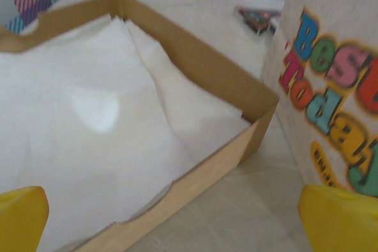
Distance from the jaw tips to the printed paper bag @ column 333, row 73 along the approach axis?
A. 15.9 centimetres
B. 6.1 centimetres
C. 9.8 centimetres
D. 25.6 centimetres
B
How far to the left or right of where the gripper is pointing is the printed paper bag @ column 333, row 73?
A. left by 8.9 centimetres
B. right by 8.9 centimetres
B
